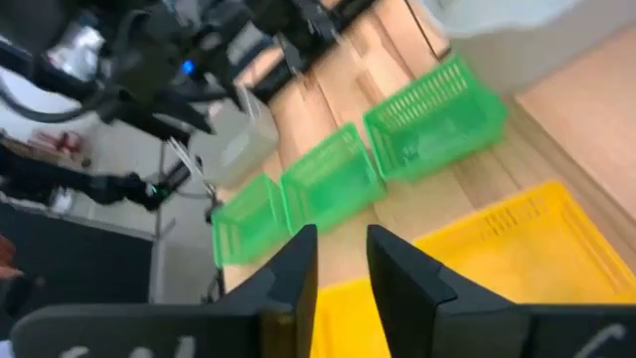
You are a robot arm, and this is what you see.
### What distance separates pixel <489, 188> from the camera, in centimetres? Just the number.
36.9

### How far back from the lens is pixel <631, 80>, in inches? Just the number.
7.7

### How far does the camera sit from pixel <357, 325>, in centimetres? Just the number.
40.7

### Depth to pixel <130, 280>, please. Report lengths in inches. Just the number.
86.0

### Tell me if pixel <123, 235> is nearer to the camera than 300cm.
Yes.

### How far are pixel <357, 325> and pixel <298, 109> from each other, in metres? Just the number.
0.423

